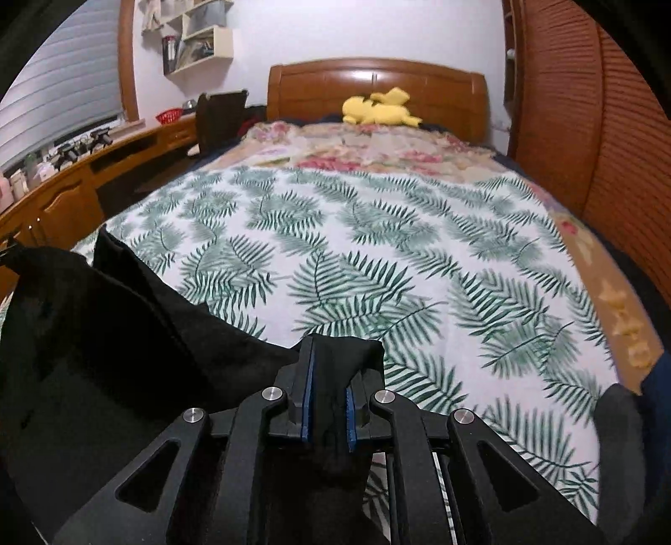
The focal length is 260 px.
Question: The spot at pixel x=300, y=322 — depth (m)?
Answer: 0.287 m

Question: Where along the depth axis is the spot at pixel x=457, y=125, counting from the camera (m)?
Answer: 1.279 m

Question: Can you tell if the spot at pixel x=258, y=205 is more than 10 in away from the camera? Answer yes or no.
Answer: Yes

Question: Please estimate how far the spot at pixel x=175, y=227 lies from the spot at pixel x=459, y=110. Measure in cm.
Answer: 167.7 cm

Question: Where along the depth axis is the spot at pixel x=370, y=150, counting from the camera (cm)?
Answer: 103.0 cm

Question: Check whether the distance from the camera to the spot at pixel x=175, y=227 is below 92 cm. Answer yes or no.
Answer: Yes

